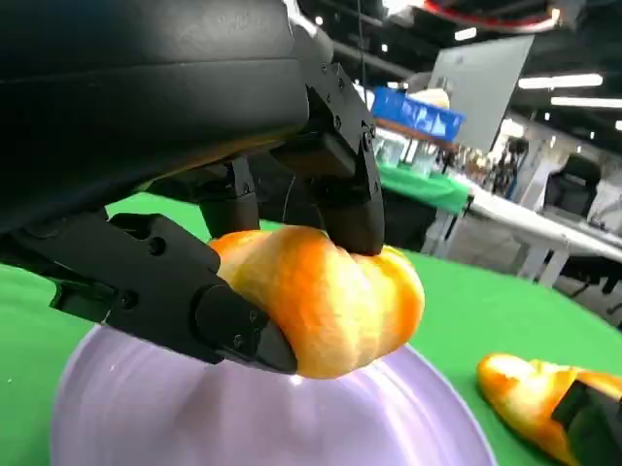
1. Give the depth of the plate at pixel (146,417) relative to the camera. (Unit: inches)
6.5
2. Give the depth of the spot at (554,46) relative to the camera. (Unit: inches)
187.2
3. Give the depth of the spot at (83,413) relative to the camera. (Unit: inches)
5.7
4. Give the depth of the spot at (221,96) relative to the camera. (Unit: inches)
2.7
